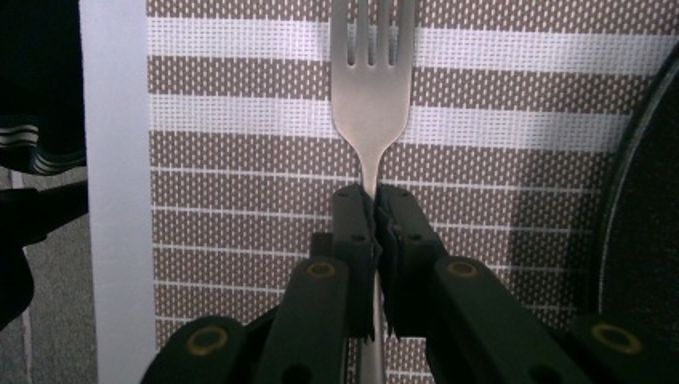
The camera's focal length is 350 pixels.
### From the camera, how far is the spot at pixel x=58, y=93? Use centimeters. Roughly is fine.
17 centimeters

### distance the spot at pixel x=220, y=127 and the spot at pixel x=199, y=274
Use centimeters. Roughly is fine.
5 centimeters

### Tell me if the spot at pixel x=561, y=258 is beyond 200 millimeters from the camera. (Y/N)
N

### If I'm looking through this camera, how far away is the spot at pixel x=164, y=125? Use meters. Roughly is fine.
0.11 meters

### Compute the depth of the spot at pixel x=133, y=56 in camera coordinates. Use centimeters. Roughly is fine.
11 centimeters

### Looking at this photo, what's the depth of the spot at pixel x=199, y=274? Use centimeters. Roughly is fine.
12 centimeters

